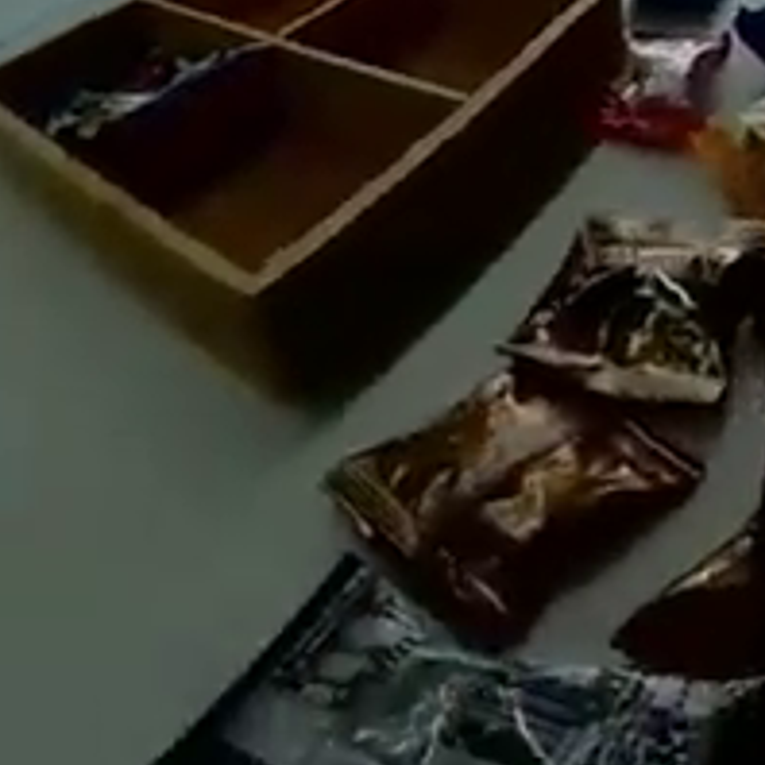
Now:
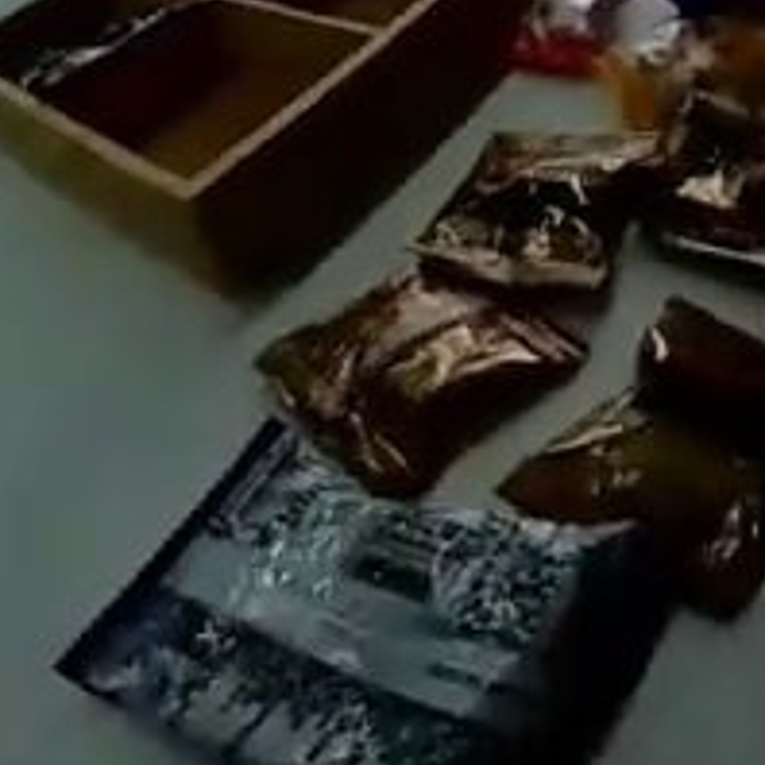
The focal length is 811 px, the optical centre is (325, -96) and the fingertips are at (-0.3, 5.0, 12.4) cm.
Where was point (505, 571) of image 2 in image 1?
[629, 737]
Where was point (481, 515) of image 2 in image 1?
[596, 672]
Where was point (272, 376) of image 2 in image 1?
[342, 499]
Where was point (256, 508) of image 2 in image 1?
[330, 657]
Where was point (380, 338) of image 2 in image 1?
[473, 461]
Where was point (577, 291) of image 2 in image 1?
[692, 406]
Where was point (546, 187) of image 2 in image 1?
[652, 282]
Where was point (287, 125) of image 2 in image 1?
[367, 208]
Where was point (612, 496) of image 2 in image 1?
[744, 647]
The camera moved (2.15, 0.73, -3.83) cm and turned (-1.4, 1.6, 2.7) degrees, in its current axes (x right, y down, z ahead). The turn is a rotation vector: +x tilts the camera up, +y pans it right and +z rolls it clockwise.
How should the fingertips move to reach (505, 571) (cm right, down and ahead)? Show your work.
In image 1: (629, 737)
Lens distortion: too large to triangulate
Estimated depth ≈ 11.9 cm
Right of the camera ≈ 3.6 cm
Down from the camera ≈ 13.5 cm
From the fingertips = (right, down, depth) - fingertips = (3.6, 13.5, 11.9) - (-0.3, 5.0, 12.4) = (3.9, 8.5, -0.5) cm
Between the fingers? no
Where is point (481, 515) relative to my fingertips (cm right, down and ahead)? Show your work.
In image 1: (596, 672)
Lens distortion: too large to triangulate
Estimated depth ≈ 13.6 cm
Right of the camera ≈ 3.4 cm
Down from the camera ≈ 13.2 cm
From the fingertips = (right, down, depth) - fingertips = (3.4, 13.2, 13.6) - (-0.3, 5.0, 12.4) = (3.7, 8.2, 1.2) cm
Between the fingers? no
